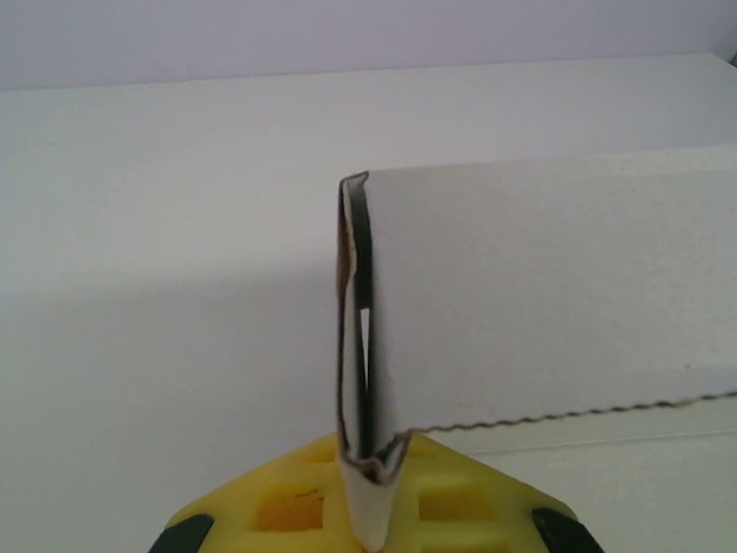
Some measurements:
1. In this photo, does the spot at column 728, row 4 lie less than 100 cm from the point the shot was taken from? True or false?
true
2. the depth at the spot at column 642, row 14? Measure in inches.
I'd estimate 22.4 in.
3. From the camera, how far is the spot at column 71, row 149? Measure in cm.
Somewhere near 36.1 cm.
